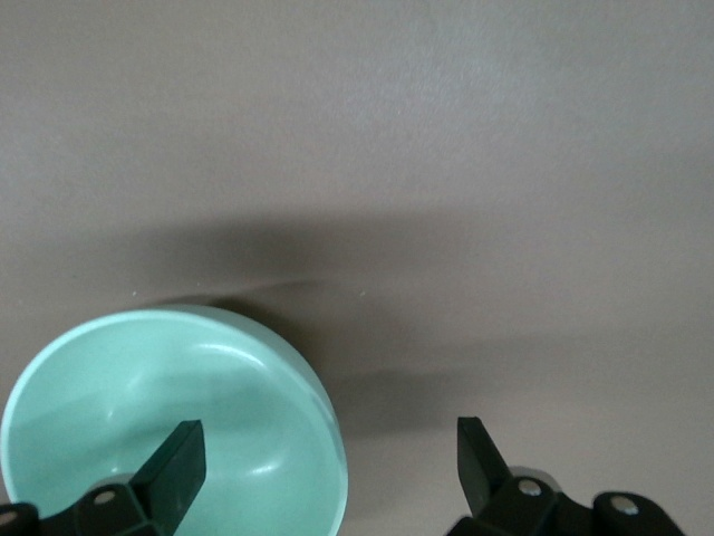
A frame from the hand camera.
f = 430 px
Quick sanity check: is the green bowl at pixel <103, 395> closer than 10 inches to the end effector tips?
Yes.
